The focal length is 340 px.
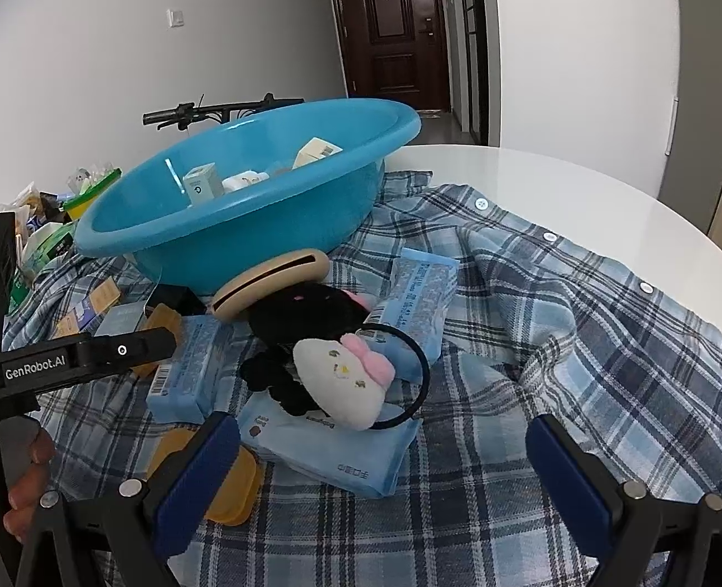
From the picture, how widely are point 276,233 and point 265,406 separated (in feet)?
0.37

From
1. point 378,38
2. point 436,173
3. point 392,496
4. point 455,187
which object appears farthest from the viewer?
point 378,38

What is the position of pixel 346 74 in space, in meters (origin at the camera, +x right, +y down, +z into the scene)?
(-0.205, -2.645, 3.506)

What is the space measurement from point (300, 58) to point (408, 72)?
1696mm

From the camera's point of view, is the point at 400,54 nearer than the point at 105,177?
No

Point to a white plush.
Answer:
(343, 384)

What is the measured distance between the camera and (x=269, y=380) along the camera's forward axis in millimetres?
163

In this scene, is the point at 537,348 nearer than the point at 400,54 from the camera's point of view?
Yes

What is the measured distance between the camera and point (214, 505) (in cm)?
12.7

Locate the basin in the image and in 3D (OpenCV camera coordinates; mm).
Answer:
(249,223), at (-69, -44, 201)

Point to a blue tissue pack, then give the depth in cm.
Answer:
[337, 457], 13.3 cm

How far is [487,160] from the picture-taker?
1.397 ft

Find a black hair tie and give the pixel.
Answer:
(424, 385)

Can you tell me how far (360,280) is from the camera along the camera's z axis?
249 mm

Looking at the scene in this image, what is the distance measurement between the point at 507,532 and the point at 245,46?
2.15m

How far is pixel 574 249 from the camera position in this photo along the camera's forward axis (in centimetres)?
25.2

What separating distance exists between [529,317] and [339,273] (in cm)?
14.1

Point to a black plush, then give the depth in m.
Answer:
(304, 307), 0.182 m

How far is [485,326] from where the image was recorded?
206 mm

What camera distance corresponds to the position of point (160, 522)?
0.174ft

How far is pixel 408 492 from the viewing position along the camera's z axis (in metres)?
0.13

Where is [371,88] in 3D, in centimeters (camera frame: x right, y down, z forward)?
(9.0, -248.2, 359.0)
